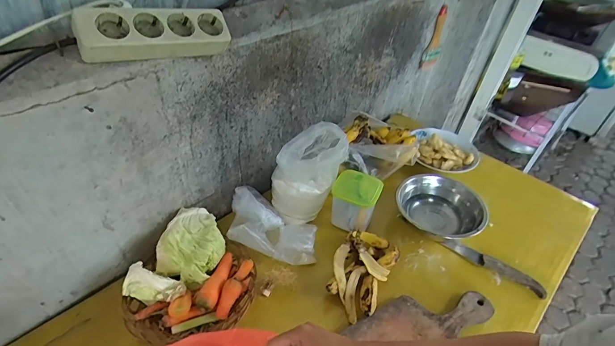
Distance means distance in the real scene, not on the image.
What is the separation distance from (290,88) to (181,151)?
268 mm

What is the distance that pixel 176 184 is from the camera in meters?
0.66

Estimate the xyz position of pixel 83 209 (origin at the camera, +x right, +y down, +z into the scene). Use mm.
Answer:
(-352, 58, 546)

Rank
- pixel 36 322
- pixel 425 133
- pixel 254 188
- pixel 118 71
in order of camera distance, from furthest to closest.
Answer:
pixel 425 133 > pixel 254 188 > pixel 36 322 > pixel 118 71

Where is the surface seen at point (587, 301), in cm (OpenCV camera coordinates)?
(125.2, 57.6, 155.4)

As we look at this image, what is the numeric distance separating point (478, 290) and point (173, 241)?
0.59 meters

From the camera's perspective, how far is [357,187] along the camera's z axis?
73.6 centimetres

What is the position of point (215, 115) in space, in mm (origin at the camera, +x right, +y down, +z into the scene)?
(-168, -106, 637)

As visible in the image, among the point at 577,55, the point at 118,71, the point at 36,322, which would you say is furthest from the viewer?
the point at 577,55

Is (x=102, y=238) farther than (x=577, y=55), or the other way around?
(x=577, y=55)

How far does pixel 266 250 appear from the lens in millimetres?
680

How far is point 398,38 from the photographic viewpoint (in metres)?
0.98

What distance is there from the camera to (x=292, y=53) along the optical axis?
0.70m

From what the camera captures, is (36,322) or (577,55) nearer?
(36,322)

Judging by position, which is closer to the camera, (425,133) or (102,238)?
(102,238)

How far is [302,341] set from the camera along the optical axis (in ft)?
1.34

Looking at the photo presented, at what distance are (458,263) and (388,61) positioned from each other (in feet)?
1.91

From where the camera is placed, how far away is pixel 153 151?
1.909ft

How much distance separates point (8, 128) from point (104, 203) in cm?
18.6

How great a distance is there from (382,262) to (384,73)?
1.922 ft

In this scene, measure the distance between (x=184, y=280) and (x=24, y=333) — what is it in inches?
10.34

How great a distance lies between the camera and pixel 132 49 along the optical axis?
0.47 metres

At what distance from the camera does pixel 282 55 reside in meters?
0.68
